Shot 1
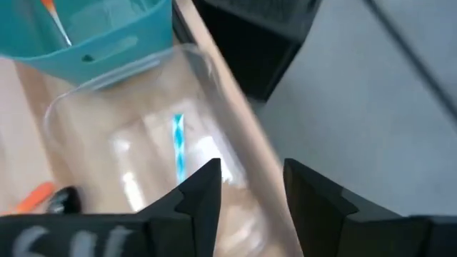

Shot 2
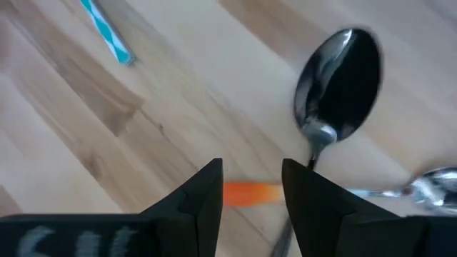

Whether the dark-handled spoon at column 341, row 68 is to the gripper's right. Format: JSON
{"answer": true}

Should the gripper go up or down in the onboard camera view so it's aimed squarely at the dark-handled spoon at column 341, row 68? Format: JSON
{"answer": "up"}

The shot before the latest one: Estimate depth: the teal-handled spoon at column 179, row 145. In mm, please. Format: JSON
{"answer_mm": 303}

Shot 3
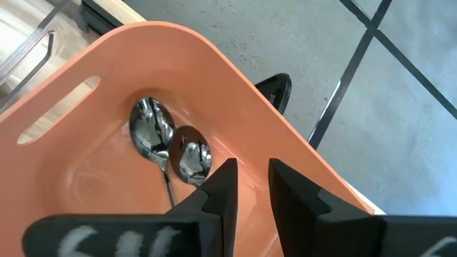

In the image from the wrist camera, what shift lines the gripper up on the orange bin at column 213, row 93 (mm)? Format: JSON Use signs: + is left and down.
{"left_mm": 26, "down_mm": -16}

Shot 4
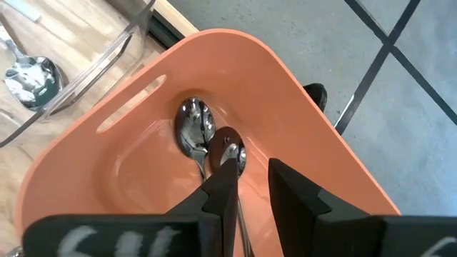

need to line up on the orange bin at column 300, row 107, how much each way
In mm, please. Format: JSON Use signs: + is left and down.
{"left_mm": -43, "down_mm": -8}

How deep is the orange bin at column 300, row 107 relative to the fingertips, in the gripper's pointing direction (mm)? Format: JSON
{"answer_mm": 81}

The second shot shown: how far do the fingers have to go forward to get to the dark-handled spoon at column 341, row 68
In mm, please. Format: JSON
{"answer_mm": 29}

